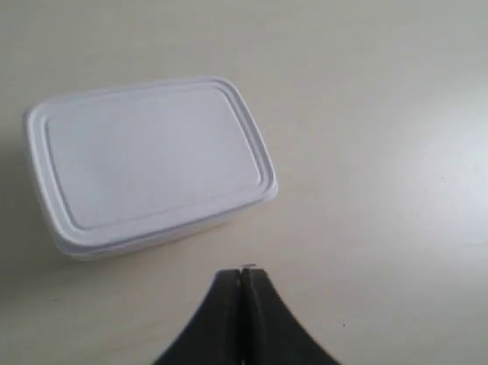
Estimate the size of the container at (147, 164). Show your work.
Real size ≈ 18.7 cm
Edges: (36, 187), (260, 136)
Size in the image = √((260 − 36)² + (187 − 136)²) = 230 px
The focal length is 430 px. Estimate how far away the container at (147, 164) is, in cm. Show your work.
Distance from the camera = focal length × real size ÷ size in the image = 430 × 18.7 ÷ 230 = 35.0 cm
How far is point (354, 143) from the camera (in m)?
0.50
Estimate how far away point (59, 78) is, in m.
0.42
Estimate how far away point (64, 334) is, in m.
0.33
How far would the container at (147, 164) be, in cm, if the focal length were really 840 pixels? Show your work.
Distance from the camera = focal length × real size ÷ size in the image = 840 × 18.7 ÷ 230 = 68.3 cm
